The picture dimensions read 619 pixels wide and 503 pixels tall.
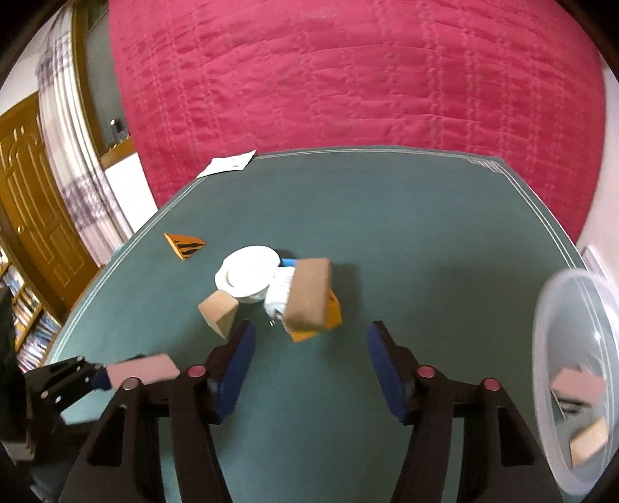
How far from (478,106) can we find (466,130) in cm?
7.6

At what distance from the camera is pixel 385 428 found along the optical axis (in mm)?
122

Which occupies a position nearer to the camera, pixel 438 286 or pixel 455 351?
pixel 455 351

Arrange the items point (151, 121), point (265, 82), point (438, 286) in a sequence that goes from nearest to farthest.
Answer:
point (438, 286), point (265, 82), point (151, 121)

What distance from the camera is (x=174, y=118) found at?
1.894ft

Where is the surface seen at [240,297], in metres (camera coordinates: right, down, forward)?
(-0.060, 0.031, 0.200)

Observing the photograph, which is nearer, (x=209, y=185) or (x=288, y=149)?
(x=209, y=185)

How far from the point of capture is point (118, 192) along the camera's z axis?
140.5cm

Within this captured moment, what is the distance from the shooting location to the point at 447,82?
0.363 metres

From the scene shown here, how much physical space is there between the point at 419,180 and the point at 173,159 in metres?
0.777

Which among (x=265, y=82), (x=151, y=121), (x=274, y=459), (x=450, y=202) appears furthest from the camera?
(x=151, y=121)

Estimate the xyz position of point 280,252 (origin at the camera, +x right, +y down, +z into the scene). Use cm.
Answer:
(-3.4, -1.1, 26.9)

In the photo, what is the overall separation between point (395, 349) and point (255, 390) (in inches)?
4.67

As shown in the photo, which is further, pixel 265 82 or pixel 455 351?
pixel 265 82

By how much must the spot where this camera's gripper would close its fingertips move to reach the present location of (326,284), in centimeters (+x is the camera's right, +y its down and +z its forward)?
(1.0, -2.1, 3.8)

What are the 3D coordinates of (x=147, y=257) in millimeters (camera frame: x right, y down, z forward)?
(-263, -9, 321)

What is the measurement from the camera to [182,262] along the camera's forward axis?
28.9 centimetres

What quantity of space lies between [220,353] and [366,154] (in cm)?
48.2

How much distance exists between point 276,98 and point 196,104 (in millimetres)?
266

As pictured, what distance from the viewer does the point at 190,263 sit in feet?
0.937

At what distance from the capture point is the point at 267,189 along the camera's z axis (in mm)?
401

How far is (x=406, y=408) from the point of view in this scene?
0.062m

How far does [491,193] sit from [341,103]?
0.392m

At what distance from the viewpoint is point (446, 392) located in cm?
6.0

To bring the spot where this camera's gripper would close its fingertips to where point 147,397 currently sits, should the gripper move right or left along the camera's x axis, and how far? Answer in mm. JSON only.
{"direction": "left", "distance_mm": 60}

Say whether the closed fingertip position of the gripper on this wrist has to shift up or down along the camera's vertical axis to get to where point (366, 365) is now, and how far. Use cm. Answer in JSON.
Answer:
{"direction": "down", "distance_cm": 3.8}

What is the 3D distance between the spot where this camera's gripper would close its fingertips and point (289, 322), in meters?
0.025
